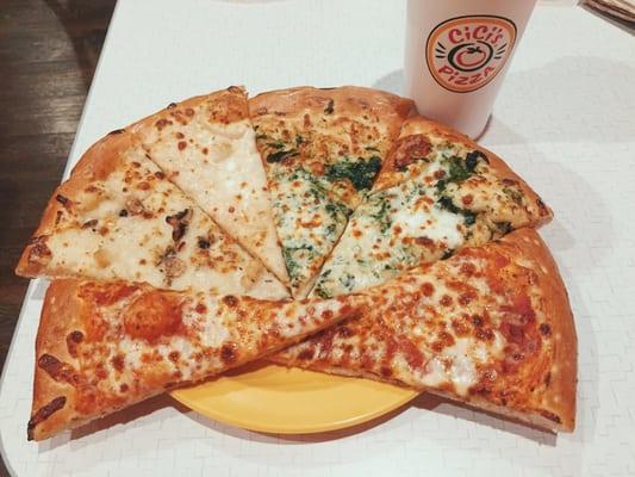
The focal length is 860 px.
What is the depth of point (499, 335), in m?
0.439
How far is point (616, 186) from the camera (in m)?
0.547
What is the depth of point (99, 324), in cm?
45.0
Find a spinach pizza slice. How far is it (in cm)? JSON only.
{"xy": [429, 208], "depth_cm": 48.2}
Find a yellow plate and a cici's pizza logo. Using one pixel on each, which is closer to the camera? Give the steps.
Yellow plate: at (291, 400), depth ≈ 43.7 cm
Cici's pizza logo: at (469, 51), depth ≈ 49.1 cm
Compare the depths: 43.7 < 49.1
Closer to the camera: yellow plate
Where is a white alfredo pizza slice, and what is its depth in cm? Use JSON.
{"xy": [138, 230], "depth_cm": 48.6}
